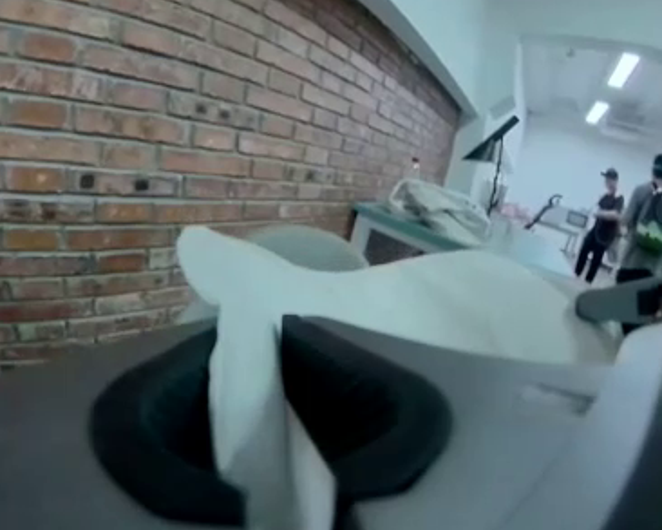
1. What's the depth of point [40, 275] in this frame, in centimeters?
Estimated at 35.2 cm.
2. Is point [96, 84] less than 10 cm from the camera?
no
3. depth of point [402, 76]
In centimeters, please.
The camera is 101.1 cm from point [402, 76].
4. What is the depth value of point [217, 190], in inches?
It's about 23.0 in away.
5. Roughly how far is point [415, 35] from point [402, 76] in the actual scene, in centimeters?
Straight line: 24.3 cm.
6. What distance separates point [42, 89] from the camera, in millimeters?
The camera is 211 mm from point [42, 89].
